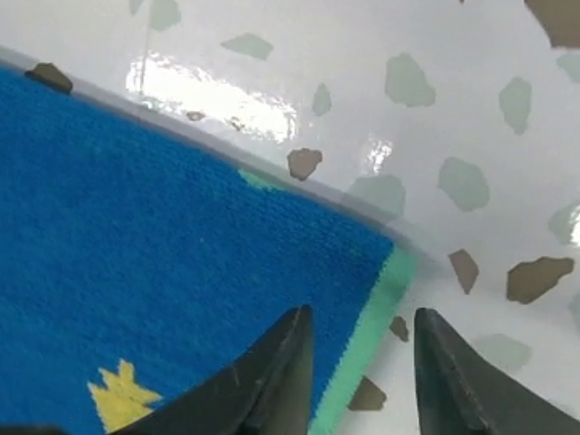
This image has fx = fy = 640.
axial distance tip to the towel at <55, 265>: 4.4 cm
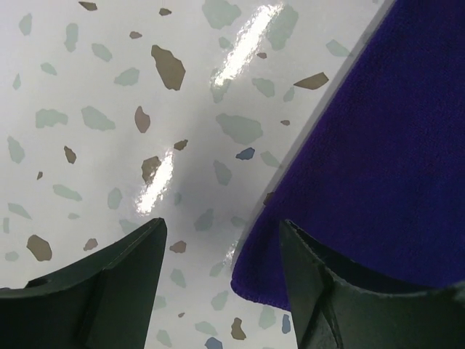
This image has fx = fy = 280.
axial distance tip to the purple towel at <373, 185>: 2.6 cm
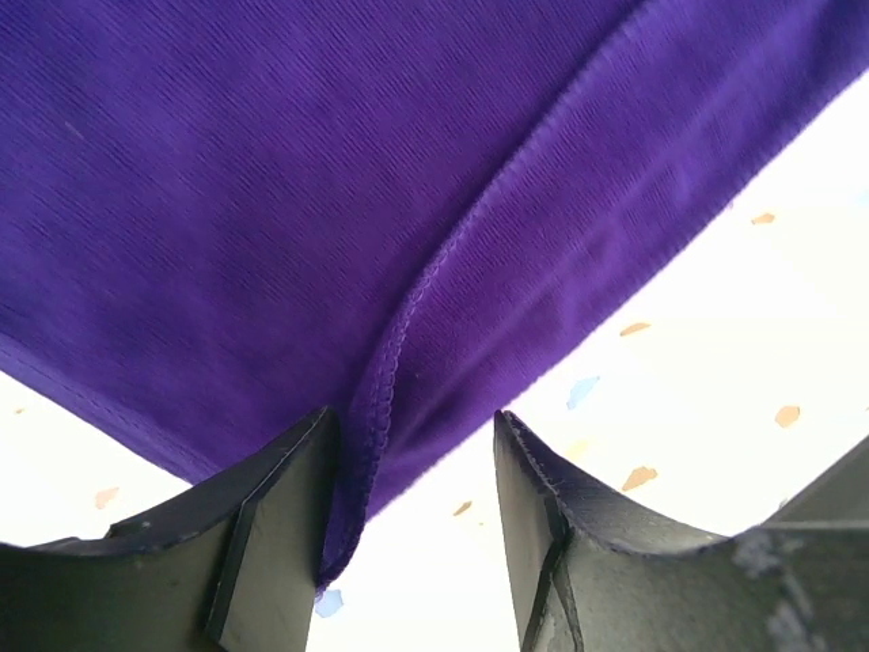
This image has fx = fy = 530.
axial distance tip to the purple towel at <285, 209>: 3.3 cm
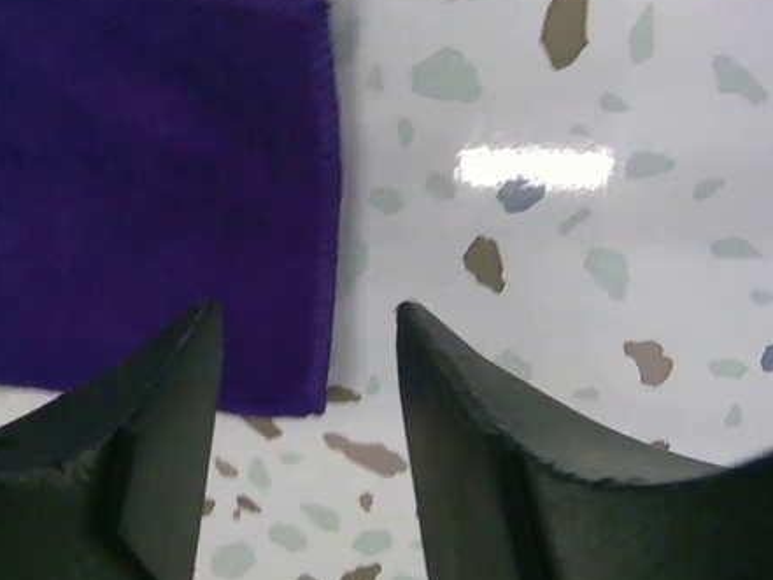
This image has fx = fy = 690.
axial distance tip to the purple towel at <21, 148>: 7.1 cm
